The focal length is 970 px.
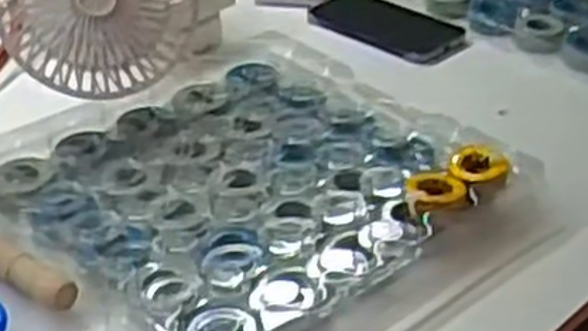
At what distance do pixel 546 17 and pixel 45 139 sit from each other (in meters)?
0.477

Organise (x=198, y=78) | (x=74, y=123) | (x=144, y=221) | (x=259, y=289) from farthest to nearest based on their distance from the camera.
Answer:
(x=198, y=78) → (x=74, y=123) → (x=144, y=221) → (x=259, y=289)

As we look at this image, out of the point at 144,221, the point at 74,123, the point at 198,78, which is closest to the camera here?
the point at 144,221

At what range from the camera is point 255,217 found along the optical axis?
64.2 cm

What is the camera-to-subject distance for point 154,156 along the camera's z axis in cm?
71.1

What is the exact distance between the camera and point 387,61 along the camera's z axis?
864 millimetres

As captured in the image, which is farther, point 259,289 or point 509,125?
point 509,125

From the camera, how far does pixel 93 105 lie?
2.455ft

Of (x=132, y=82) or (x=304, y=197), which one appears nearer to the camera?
(x=304, y=197)

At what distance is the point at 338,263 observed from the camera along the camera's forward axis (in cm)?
60.0

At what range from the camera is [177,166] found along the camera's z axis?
2.295ft

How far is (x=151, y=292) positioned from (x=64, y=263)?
68mm

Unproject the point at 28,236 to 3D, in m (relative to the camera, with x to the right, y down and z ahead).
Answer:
(-0.172, 0.047, 0.635)

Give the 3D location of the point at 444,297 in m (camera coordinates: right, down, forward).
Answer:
(0.095, 0.083, 0.602)

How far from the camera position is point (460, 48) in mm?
880

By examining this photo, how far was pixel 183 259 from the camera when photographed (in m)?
0.603

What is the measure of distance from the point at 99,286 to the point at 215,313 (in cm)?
8.0

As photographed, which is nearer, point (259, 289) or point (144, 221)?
point (259, 289)

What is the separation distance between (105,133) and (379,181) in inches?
8.33

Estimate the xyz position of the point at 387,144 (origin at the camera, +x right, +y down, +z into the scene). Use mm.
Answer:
(69, -15, 712)

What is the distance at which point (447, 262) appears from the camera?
0.615m

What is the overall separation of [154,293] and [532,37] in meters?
0.471

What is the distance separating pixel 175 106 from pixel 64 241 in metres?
0.194
